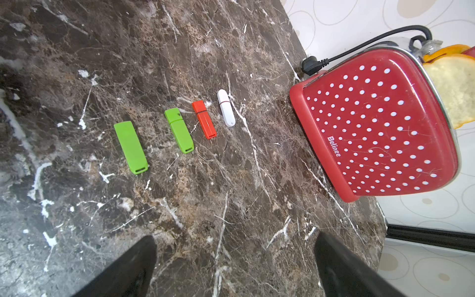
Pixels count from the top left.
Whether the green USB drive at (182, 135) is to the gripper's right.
nope

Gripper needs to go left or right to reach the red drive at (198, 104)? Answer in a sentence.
With respect to the fingers, the red drive at (198, 104) is located on the left.

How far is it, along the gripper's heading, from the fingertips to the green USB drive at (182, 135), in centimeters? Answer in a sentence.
The green USB drive at (182, 135) lies ahead of the gripper tips, along the gripper axis, by 14.3 centimeters.

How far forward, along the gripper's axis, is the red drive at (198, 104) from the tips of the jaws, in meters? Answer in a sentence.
The axial distance from the jaws to the red drive at (198, 104) is 0.185 meters.

